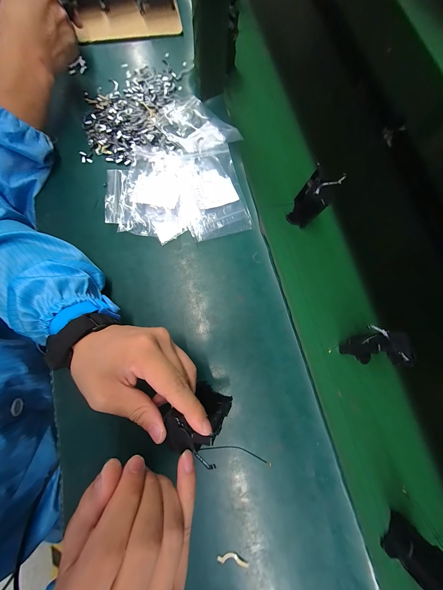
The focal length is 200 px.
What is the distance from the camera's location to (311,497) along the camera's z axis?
0.246 metres

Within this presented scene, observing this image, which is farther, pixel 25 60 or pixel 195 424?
pixel 25 60

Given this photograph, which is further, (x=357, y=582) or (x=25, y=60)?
(x=25, y=60)

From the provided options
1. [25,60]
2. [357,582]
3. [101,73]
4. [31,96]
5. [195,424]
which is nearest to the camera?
[195,424]

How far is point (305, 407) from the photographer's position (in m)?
0.268

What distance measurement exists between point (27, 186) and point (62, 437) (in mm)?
367

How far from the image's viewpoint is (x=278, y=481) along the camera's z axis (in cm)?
25.1

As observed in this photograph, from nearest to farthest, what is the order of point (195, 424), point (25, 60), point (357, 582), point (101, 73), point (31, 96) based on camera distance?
point (195, 424), point (357, 582), point (25, 60), point (31, 96), point (101, 73)

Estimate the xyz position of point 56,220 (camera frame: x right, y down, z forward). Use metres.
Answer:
(-0.259, -0.118, 0.311)

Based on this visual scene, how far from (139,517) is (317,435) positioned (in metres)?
0.226

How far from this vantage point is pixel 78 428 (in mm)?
261

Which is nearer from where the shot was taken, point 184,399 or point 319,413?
point 184,399

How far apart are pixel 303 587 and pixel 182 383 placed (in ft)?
0.995

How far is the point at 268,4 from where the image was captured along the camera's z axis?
84.7 cm

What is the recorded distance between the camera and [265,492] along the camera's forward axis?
0.811 feet

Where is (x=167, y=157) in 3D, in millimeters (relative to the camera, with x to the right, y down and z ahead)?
(-87, -223, 320)

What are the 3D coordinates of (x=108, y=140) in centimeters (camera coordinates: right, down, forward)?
(-19.1, -26.2, 33.6)

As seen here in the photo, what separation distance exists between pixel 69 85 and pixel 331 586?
835mm

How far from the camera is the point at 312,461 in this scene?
25.7 centimetres

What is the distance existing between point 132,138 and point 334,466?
1.868ft

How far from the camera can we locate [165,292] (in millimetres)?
294

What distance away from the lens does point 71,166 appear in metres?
0.327

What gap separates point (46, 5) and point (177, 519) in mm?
575
